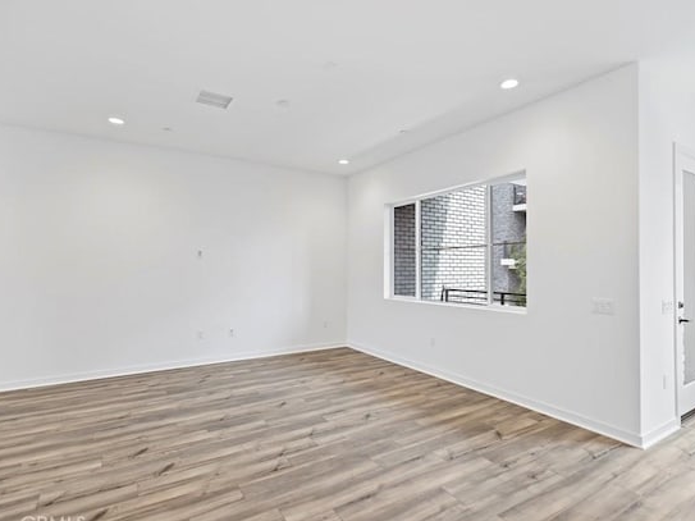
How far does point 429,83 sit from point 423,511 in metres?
3.16

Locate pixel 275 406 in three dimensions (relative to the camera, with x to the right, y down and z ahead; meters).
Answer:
(-0.70, 1.43, 3.65)

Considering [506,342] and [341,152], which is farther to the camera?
[341,152]

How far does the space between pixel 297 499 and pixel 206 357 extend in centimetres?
354

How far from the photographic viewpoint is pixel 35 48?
274 cm

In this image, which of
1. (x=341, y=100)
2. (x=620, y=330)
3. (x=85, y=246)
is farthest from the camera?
(x=85, y=246)

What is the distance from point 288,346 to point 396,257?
2198mm

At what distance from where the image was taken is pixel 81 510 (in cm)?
208

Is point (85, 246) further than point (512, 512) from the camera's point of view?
Yes

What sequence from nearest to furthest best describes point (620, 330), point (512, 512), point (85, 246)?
1. point (512, 512)
2. point (620, 330)
3. point (85, 246)

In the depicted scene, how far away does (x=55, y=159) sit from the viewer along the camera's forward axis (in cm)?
448

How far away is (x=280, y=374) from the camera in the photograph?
15.5 feet

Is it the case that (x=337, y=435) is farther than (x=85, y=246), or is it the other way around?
(x=85, y=246)

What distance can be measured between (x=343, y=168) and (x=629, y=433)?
4797 millimetres

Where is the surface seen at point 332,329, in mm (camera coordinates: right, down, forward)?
(-257, 1174, 6303)

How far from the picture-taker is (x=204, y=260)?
5319 mm

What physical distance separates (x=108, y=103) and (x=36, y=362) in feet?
10.00

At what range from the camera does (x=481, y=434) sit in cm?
297

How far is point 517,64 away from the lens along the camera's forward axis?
9.47 feet

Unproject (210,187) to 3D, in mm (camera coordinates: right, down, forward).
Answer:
(-1965, -1048, 5378)

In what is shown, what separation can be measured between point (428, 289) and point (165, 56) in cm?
399

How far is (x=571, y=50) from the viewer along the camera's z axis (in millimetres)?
2687

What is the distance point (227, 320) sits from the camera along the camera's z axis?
5.43 metres
